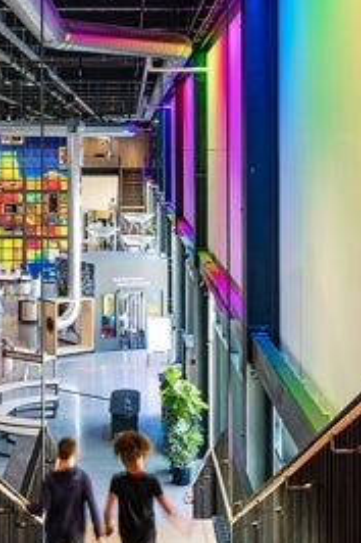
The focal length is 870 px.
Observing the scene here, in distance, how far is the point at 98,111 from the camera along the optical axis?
3133cm

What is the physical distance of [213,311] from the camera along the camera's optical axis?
41.4 ft

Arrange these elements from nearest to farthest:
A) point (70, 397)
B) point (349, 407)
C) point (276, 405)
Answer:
point (349, 407)
point (276, 405)
point (70, 397)

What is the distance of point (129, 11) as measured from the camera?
13.5 metres

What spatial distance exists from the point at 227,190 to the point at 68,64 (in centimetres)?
840

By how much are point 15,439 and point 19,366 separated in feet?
15.6

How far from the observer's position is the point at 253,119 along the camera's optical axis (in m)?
8.10

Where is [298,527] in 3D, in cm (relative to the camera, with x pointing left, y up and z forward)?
(-69, -149, 553)

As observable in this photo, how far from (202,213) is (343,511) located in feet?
31.6

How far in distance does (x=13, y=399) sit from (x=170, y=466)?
11.8 feet

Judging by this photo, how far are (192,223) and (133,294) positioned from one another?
7.73 meters

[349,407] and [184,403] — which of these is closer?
[349,407]

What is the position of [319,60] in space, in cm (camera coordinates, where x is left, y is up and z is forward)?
(-101, 153, 620)

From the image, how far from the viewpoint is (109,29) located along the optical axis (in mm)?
11351

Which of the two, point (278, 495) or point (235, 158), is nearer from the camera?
point (278, 495)

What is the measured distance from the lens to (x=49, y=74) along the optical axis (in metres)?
18.0

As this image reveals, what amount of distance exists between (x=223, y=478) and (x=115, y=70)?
12.3 m

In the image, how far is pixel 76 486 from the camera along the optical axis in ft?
20.3

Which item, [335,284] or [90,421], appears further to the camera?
[90,421]

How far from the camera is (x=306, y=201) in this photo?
6964 millimetres

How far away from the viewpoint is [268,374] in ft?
24.8

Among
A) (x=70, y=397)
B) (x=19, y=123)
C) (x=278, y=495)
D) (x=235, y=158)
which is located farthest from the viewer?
(x=19, y=123)

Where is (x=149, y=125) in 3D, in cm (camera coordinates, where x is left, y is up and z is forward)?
(111, 532, 3137)
